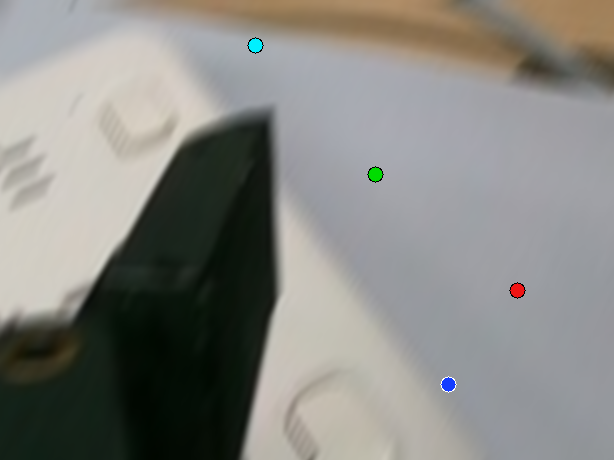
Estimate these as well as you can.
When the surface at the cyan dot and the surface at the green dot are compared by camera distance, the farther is the surface at the cyan dot.
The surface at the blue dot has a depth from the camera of 7.1 in.
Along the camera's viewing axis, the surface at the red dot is 7.5 in out.
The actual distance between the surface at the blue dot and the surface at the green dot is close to 2.2 in.
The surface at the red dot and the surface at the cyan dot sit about 4.0 in from each other.
